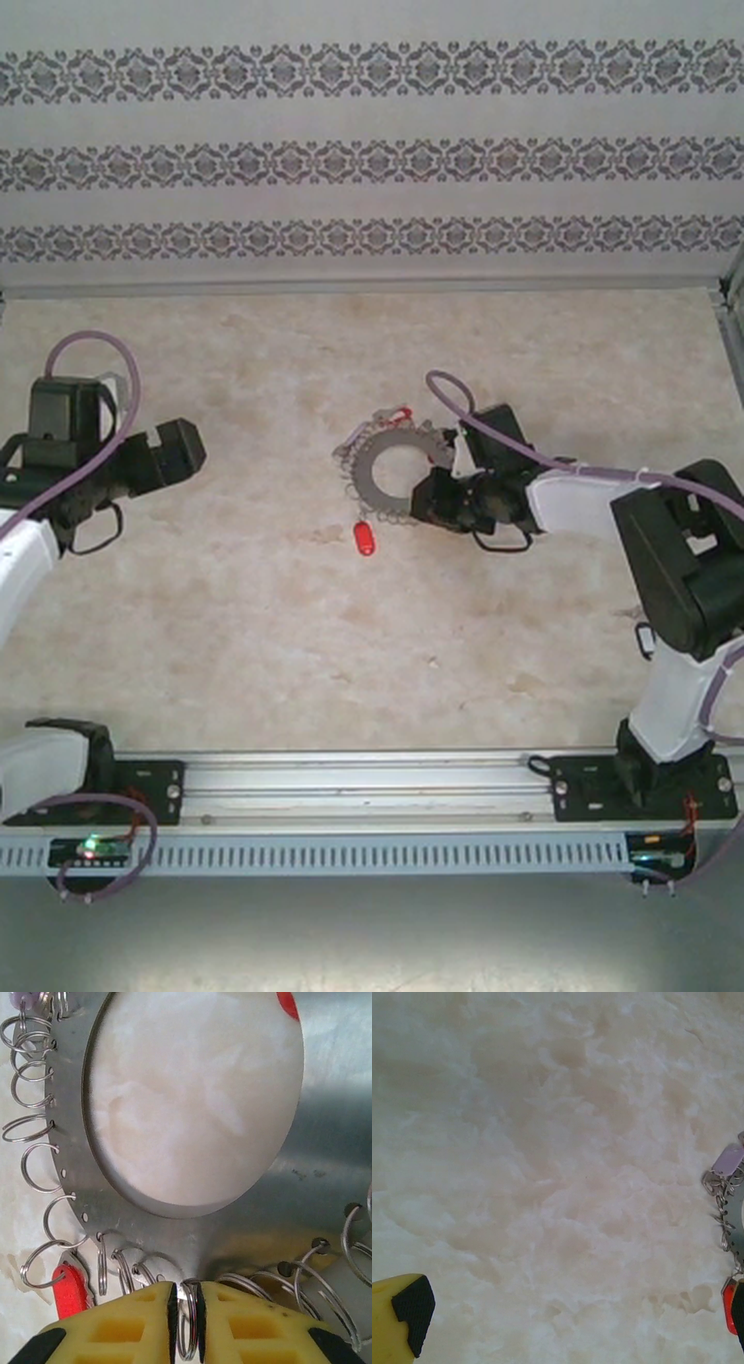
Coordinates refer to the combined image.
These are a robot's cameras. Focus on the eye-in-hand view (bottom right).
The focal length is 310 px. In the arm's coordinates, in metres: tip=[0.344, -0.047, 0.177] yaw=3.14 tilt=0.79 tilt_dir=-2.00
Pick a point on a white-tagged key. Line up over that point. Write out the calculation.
White-tagged key: at (728, 1158)
Spot straight below the gripper: (500, 1271)
Error right in the picture ≈ 0.249 m
Error up in the picture ≈ 0.124 m
Picture right, in the arm's axes = (cos(yaw), sin(yaw)) = (cos(3.14), sin(3.14)) = (-1.000, 0.002)
Picture up, in the arm's axes = (-sin(yaw), cos(yaw)) = (-0.002, -1.000)
Move = error right * picture right + error up * picture up = 0.249 * (-1.000, 0.002) + 0.124 * (-0.002, -1.000) = (-0.249, -0.124) m
Goal = tip + move = (0.344, -0.047) + (-0.249, -0.124) = (0.095, -0.171) m
Distance to move = sqrt((-0.249)^2 + (-0.124)^2) = 0.278 m
Lined up already (within 0.02 m)? 0.278 >= 0.02, so no
